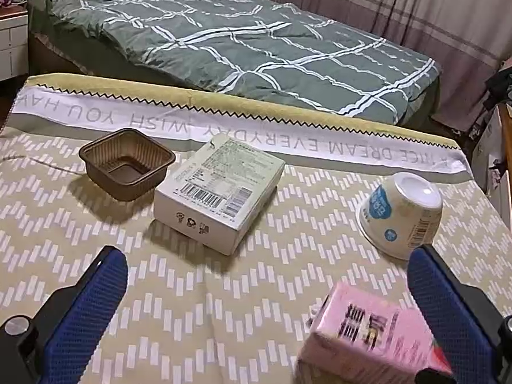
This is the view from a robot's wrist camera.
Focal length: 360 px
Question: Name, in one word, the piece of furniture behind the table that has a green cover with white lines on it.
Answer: bed

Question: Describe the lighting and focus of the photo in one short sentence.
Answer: The scene is evenly lit and mostly clear, though the pink package in the foreground looks a little blurry.

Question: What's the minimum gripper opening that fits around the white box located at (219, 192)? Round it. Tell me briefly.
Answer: Maybe 8 centimeters.

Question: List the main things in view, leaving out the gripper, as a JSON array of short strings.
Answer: ["brown plastic tray", "white and green box", "upturned paper cup", "pink box", "patterned tablecloth", "bed", "curtain"]

